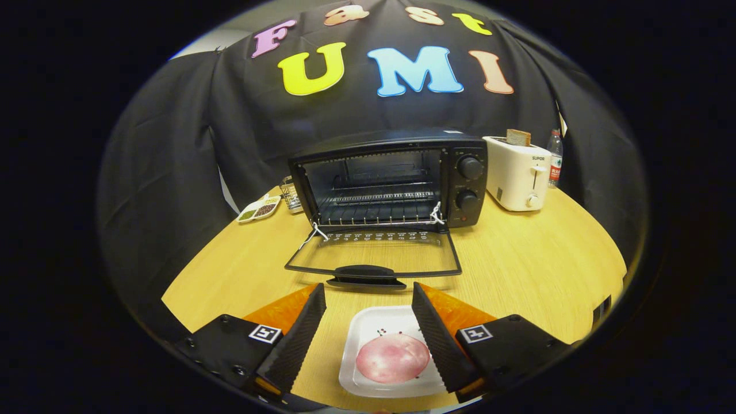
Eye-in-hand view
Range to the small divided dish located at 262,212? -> Roughly 21.0 in from the viewpoint.
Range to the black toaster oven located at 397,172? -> Roughly 19.5 in from the viewpoint.
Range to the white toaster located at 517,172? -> Roughly 11.2 in from the viewpoint.
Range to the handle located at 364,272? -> Roughly 9.0 in from the viewpoint.
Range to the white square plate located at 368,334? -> Roughly 7.3 in from the viewpoint.
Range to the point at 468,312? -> Roughly 3.5 in from the viewpoint.
